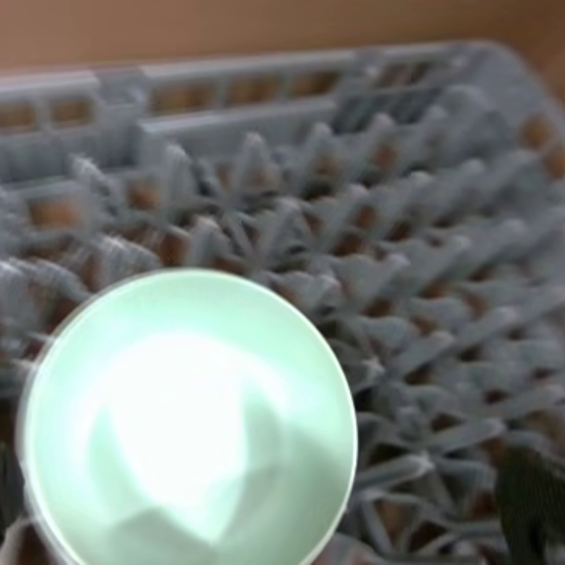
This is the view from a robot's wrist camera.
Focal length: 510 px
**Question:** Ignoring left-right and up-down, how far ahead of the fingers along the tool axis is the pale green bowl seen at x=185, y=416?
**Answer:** Along where the gripper points, the separation between its tips and the pale green bowl seen at x=185, y=416 is 115 millimeters.

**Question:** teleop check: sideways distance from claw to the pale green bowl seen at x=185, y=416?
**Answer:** The sideways correction needed to align the end effector with the pale green bowl seen at x=185, y=416 is 33 millimeters left.

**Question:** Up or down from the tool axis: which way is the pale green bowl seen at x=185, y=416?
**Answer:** In the gripper's frame, pointing straight at the pale green bowl seen at x=185, y=416 requires the gripper to move down.

